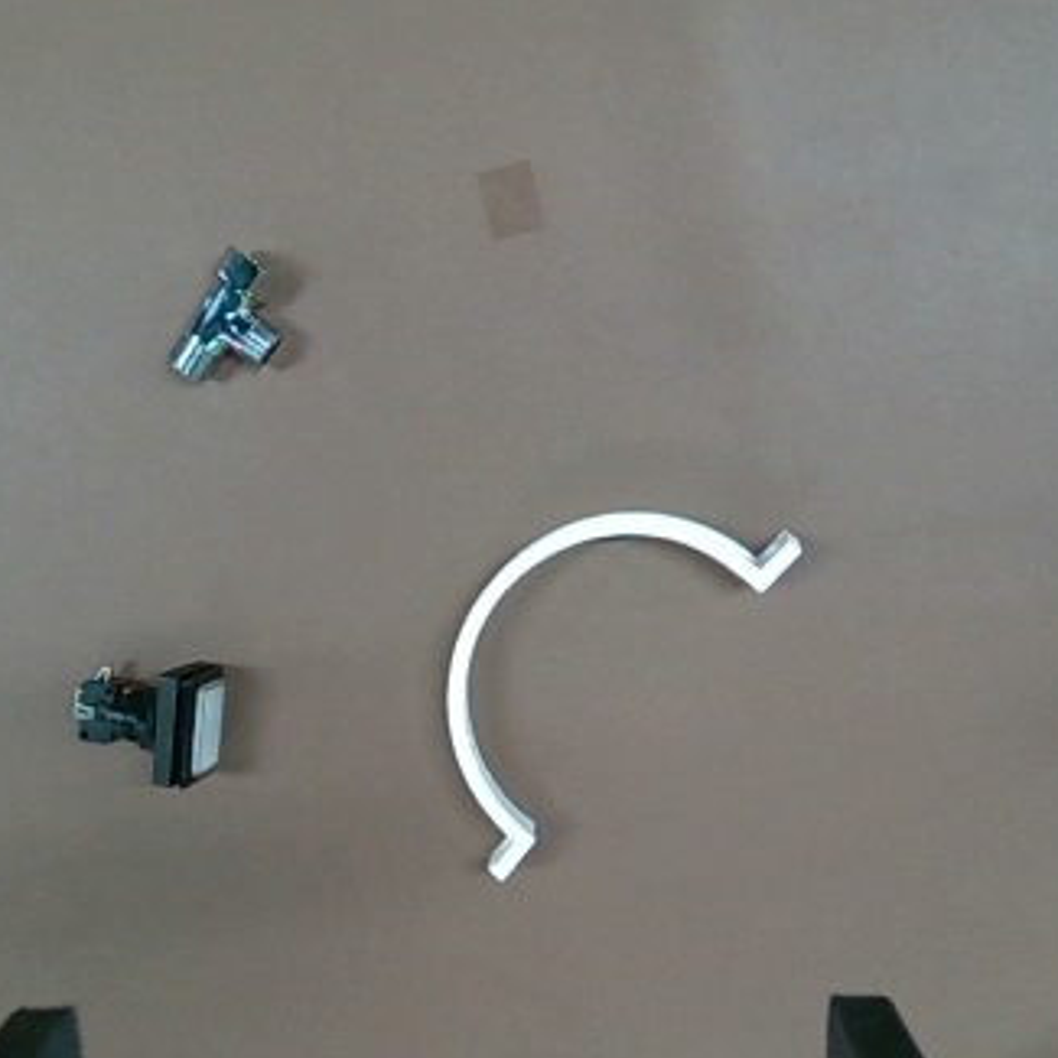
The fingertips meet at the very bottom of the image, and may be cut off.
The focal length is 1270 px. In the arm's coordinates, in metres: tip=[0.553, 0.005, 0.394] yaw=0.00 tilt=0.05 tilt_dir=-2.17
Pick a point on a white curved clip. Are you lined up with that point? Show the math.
White curved clip: pixel (629, 522)
Where the gripper would land: (541, 578)
Gap right in the image: about 0.039 m
Gap up in the image: about 0.025 m
Image right, in the arm's axes = (cos(yaw), sin(yaw)) = (cos(0.00), sin(0.00)) = (1.000, 0.000)
Image up, in the arm's axes = (-sin(yaw), cos(yaw)) = (0.000, 1.000)
Move = gap right * image right + gap up * image up = 0.039 * (1.000, 0.000) + 0.025 * (0.000, 1.000) = (0.039, 0.025) m
Goal = tip + move = (0.553, 0.005) + (0.039, 0.025) = (0.592, 0.030) m
Length of the move = sqrt(0.039^2 + 0.025^2) = 0.046 m
Lined up (within 0.02 m)? 0.046 >= 0.02, so no
